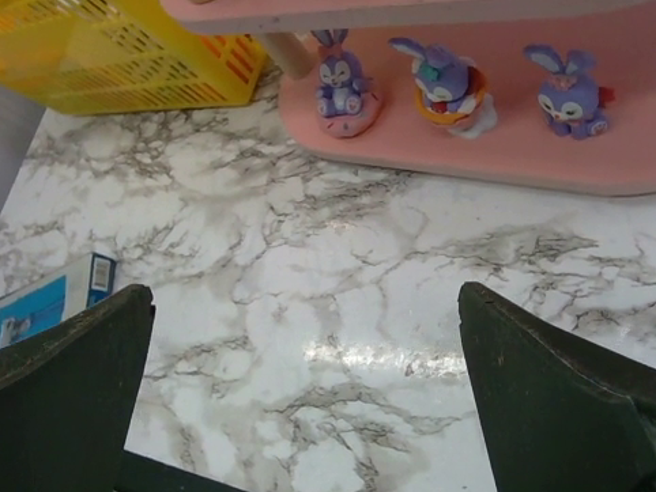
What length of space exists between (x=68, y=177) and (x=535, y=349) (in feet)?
2.49

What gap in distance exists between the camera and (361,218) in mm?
457

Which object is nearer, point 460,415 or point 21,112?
point 460,415

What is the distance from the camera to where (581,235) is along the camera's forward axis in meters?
0.36

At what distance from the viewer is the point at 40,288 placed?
24.18 inches

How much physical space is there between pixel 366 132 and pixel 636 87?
7.83 inches

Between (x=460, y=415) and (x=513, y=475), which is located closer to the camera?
(x=513, y=475)

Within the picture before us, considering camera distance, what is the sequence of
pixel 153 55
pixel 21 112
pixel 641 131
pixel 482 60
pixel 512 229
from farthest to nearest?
pixel 21 112 → pixel 153 55 → pixel 482 60 → pixel 512 229 → pixel 641 131

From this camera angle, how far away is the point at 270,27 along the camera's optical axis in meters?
0.31

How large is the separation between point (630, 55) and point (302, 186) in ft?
0.93

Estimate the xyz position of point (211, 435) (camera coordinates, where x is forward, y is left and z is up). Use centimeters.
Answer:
(45.3, 9.8, -15.9)

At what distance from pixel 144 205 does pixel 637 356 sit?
51.0 cm

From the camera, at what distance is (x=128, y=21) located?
1.488ft

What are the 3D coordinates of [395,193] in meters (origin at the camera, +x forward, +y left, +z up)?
(0.448, -0.056, 0.044)

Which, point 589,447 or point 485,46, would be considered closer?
point 589,447

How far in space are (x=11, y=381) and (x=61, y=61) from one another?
0.60 m

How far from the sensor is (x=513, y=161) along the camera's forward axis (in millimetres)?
372

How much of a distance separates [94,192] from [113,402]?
0.63m

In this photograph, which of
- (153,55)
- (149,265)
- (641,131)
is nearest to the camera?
(641,131)

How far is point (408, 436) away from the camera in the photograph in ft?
1.21

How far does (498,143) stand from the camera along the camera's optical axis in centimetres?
38.3

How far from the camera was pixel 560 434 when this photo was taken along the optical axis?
0.09 meters

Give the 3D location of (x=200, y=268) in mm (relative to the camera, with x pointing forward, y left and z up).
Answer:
(534, 127, -22)
